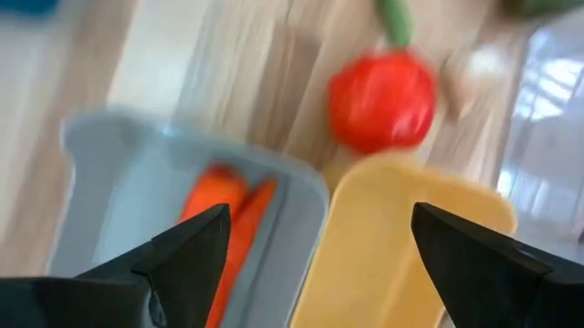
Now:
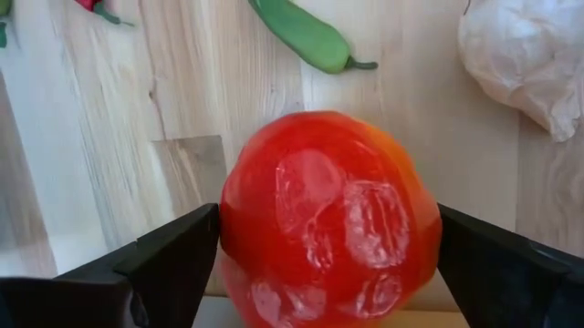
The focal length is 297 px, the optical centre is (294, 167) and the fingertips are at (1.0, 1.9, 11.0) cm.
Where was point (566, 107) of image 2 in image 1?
[470, 105]
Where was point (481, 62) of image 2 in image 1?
[459, 75]
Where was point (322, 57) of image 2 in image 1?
[399, 33]
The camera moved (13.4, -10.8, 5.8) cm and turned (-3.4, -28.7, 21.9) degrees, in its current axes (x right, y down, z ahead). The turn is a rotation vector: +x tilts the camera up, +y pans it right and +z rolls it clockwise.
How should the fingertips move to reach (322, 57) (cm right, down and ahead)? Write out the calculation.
Same point in image 1: (399, 33)
Lens distortion: small
Corrected for the turn = (399, 33) rotated by (3.4, 28.7, -21.9) degrees = (530, -115)
Parallax in x = 530 - 322 = 208 px
Pixels from centre = 530 - 294 = 236 px
Depth = (focal length * move right - pixels from centre * move ahead) / parallax = (297 * 13.4 - 236 * 5.8) / 208 = (3979.8 - 1368.8) / 208 = 2611 / 208 = 12.6 cm
Right of the camera = (x - centre x) * depth / focal length = (322 - 294) * 12.6 / 297 = 1.2 cm
Down from the camera = (y - centre y) * depth / focal length = (57 - 167) * 12.6 / 297 = -4.7 cm
From the fingertips = (right, down, depth) - fingertips = (1.2, -4.7, 12.6) - (1.0, 1.9, 11.0) = (0.2, -6.6, 1.6) cm
Between the fingers? no
